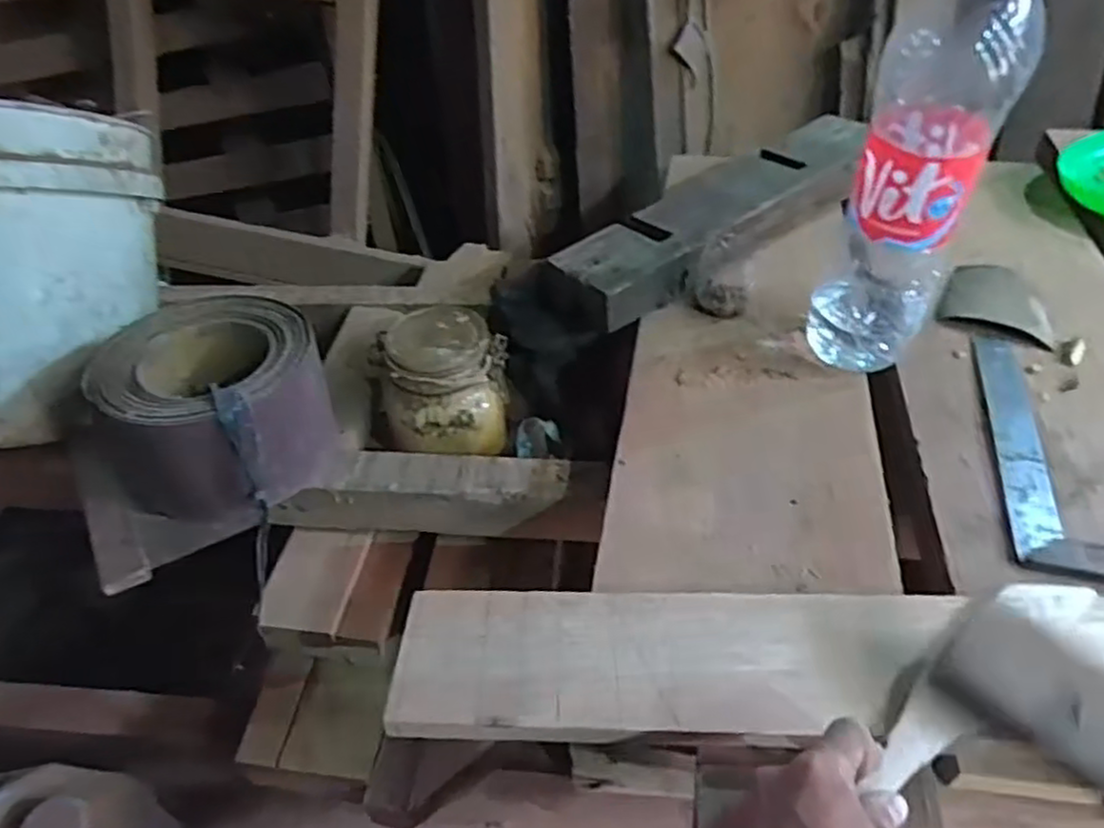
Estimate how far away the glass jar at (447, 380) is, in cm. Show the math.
Edges: (439, 305), (439, 454)
Actual size: about 13.9 cm
Size in pixels = 454 - 305 = 149 px
Focal length: about 720 px
Depth = focal length * actual size / size in pixels = 720 * 13.9 / 149 = 67.2 cm
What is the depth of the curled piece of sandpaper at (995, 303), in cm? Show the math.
Edges: (936, 309), (1055, 340)
Actual size: about 11.3 cm
Size in pixels = sqrt((1055 - 936)^2 + (340 - 309)^2) = 123 px
Depth = focal length * actual size / size in pixels = 720 * 11.3 / 123 = 66.1 cm
